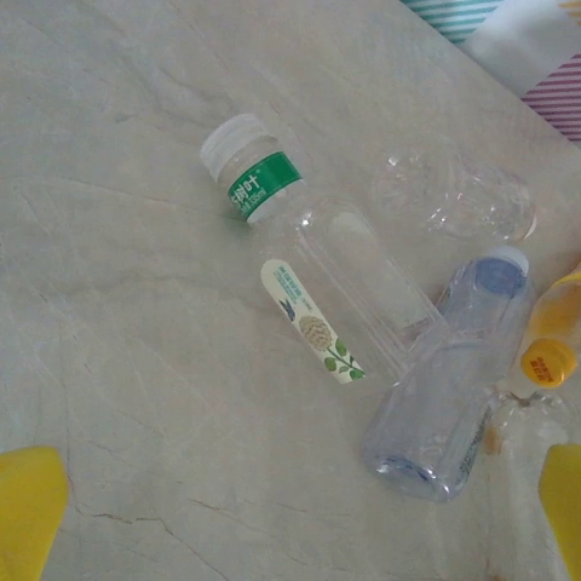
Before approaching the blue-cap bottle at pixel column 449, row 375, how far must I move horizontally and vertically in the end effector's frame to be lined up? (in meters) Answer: The gripper should go 0.082 m to the right and 0.082 m down.
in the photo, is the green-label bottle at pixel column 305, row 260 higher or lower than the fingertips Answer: In the photo, the green-label bottle at pixel column 305, row 260 appears higher than the fingertips.
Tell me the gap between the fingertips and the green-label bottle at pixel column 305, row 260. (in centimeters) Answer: Estimated at 14.9 cm.
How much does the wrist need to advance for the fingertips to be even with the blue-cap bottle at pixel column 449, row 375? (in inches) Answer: 5.7 in ahead.
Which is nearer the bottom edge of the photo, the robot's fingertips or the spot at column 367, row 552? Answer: The spot at column 367, row 552 is nearer the bottom of the photo than the robot's fingertips.
